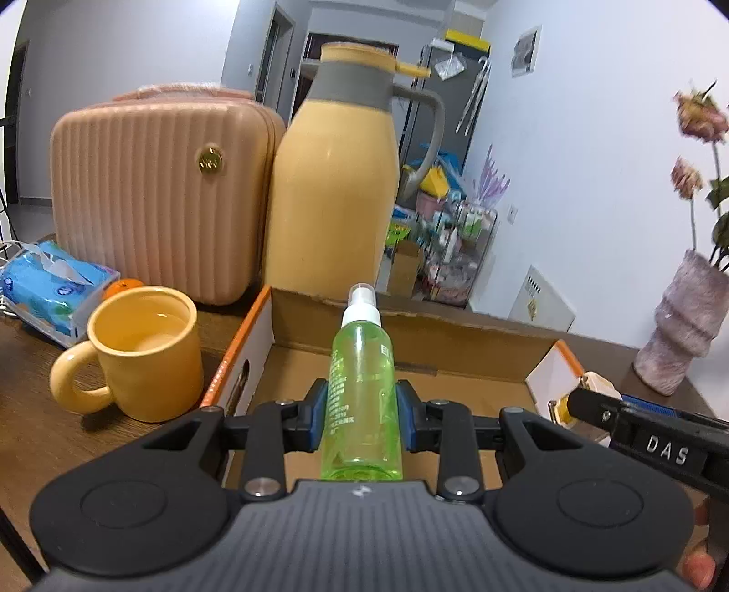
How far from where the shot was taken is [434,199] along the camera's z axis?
234.6 centimetres

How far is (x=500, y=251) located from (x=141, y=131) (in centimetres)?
176.9

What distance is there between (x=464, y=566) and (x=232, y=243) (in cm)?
34.4

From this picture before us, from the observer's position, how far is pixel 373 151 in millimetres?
307

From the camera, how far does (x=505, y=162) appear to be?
5.925 feet

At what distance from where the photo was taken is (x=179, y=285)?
35.2cm

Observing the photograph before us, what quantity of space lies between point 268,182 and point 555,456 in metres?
0.345

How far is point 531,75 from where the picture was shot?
4.815 feet

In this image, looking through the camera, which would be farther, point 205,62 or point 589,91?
point 205,62

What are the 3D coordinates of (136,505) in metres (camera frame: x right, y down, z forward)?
(-0.042, 0.038, 0.044)

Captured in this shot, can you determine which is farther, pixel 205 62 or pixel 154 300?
pixel 205 62

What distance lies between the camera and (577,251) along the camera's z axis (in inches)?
41.79

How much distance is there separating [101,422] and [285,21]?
4.003 metres

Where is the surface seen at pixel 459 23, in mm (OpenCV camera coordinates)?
(974, -2825, 2460)

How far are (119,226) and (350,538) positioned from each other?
405mm

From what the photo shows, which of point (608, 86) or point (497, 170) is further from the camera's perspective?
point (497, 170)

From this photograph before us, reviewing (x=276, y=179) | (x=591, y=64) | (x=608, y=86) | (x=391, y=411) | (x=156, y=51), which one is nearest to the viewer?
(x=391, y=411)

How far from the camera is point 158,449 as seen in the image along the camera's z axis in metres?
0.072

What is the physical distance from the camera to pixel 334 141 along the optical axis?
293mm

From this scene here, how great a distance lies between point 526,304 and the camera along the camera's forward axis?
4.390 ft

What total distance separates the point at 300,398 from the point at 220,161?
236 mm

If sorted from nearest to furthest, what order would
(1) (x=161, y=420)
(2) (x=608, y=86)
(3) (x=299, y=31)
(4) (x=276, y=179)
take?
(1) (x=161, y=420) < (4) (x=276, y=179) < (2) (x=608, y=86) < (3) (x=299, y=31)

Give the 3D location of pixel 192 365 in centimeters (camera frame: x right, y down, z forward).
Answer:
(-13.7, 5.0, 24.7)
